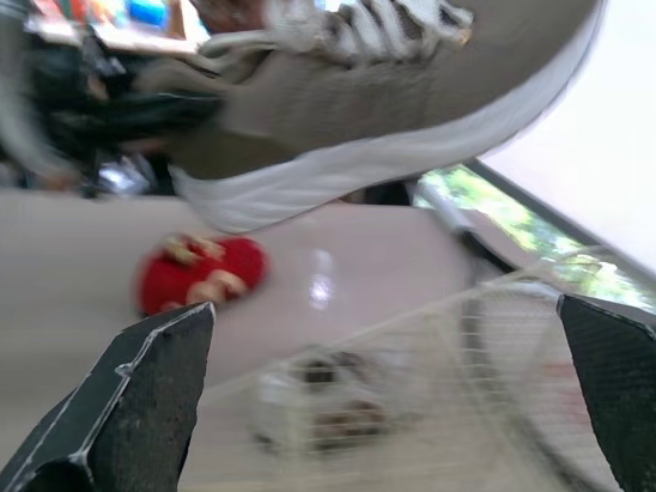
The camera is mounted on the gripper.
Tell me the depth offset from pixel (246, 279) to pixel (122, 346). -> -41.6 centimetres
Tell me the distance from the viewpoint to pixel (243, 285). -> 48.7 centimetres
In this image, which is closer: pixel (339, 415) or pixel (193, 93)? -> pixel (193, 93)
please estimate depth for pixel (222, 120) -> 28.1 centimetres
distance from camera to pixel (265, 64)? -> 26.9 centimetres
